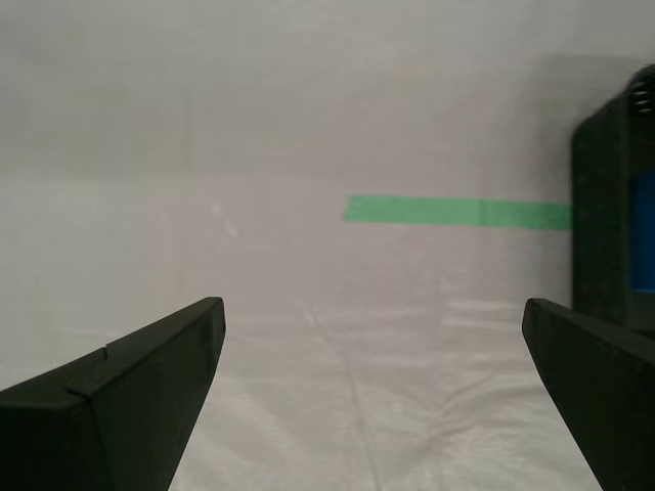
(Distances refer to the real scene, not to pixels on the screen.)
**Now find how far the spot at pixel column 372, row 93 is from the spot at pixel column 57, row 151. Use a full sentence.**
Between the spot at pixel column 57, row 151 and the spot at pixel column 372, row 93, the distance is 22.1 cm.

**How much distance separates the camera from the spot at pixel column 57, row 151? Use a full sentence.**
Relative to the camera, the spot at pixel column 57, row 151 sits at a depth of 27.4 cm.

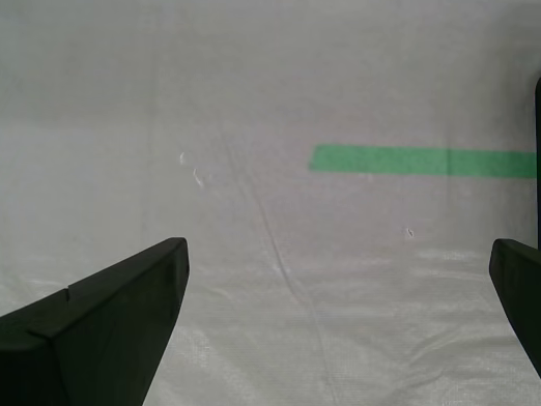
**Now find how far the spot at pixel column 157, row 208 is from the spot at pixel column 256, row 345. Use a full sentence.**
Between the spot at pixel column 256, row 345 and the spot at pixel column 157, row 208, the distance is 12.0 cm.

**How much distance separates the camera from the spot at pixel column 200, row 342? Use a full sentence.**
Relative to the camera, the spot at pixel column 200, row 342 sits at a depth of 29.2 cm.

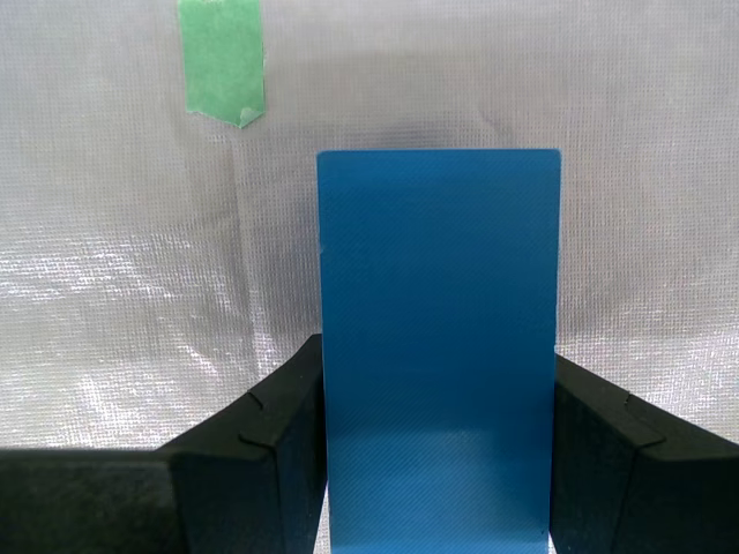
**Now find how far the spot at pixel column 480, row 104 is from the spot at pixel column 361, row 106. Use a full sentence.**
Between the spot at pixel column 361, row 106 and the spot at pixel column 480, row 104, the distance is 2.9 cm.

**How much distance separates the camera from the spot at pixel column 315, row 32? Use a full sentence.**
Relative to the camera, the spot at pixel column 315, row 32 sits at a depth of 10.6 cm.

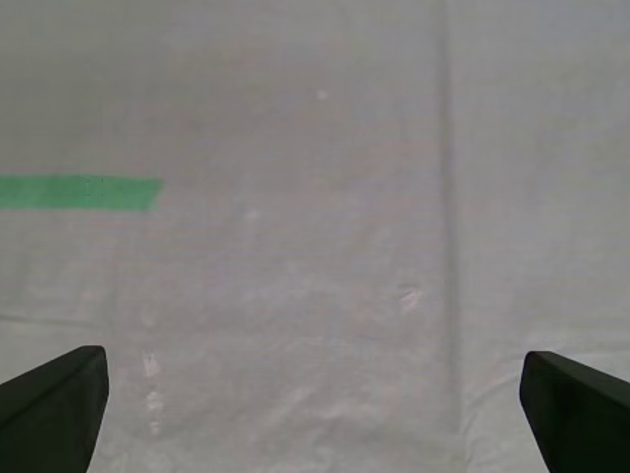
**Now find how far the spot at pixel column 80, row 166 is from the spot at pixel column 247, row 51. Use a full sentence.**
Between the spot at pixel column 247, row 51 and the spot at pixel column 80, row 166, the distance is 11.7 cm.

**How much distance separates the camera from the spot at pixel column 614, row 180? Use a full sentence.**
Relative to the camera, the spot at pixel column 614, row 180 sits at a depth of 34.1 cm.

